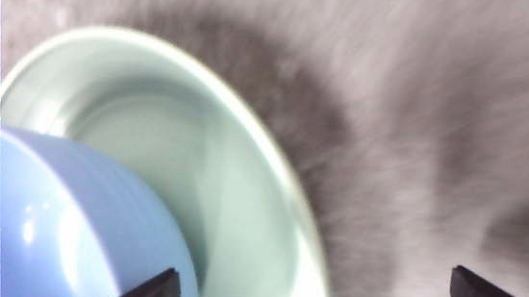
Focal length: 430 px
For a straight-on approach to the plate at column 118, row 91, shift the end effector 9.0 centimetres left and 3.7 centimetres up.
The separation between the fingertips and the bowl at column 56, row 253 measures 13.9 centimetres.
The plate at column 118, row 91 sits 19.8 centimetres from the camera.
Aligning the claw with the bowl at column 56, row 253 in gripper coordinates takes 11.8 centimetres left and 3.1 centimetres down.
